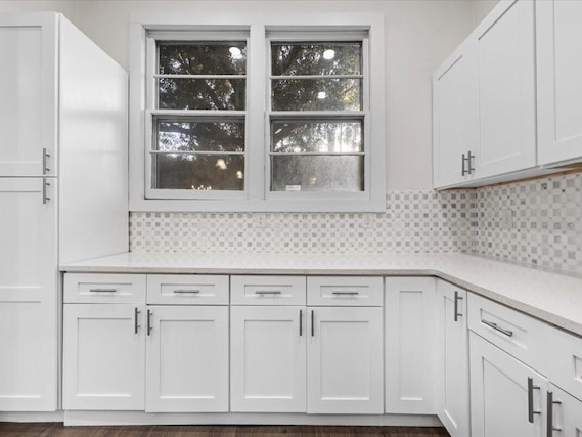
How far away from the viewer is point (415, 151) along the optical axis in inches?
103

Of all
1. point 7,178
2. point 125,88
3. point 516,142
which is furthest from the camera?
point 125,88

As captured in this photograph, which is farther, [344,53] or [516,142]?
[344,53]

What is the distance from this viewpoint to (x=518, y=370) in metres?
1.20

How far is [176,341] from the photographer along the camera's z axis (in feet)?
6.27

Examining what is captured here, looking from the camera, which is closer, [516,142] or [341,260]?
[516,142]

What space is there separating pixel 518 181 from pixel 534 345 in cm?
125

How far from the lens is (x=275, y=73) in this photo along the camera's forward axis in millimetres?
2722

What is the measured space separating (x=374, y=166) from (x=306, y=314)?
123cm

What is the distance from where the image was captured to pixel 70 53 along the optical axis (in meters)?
1.97

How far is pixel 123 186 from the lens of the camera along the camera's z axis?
2.56 meters

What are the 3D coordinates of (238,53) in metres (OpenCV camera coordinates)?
(-0.39, -1.22, 2.72)

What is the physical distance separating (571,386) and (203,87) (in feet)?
8.77

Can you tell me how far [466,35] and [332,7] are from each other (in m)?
0.98

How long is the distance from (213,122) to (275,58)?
66cm

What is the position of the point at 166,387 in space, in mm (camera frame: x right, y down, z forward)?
(-651, 882, 1915)

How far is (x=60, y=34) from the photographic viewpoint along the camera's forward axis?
6.23ft

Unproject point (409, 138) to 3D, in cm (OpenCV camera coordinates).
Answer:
(85, -57, 261)

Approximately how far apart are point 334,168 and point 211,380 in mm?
1616

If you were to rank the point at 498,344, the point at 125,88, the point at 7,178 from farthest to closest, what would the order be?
the point at 125,88 → the point at 7,178 → the point at 498,344

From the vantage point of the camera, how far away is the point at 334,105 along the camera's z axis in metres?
2.69

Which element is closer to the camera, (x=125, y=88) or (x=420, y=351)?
(x=420, y=351)

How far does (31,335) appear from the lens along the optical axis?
6.18ft
